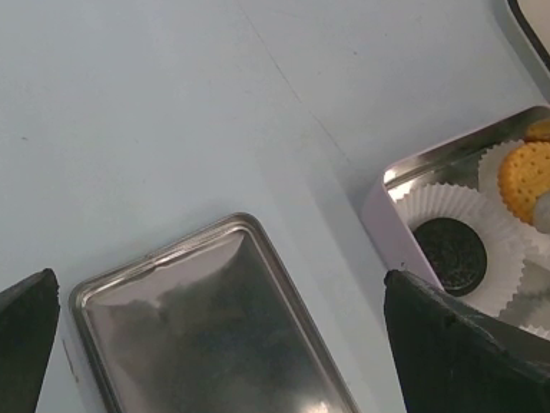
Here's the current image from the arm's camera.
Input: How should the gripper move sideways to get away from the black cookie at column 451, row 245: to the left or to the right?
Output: left
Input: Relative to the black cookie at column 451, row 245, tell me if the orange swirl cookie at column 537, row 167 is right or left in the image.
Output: right
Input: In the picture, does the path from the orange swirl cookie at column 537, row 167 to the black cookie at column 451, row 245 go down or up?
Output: down
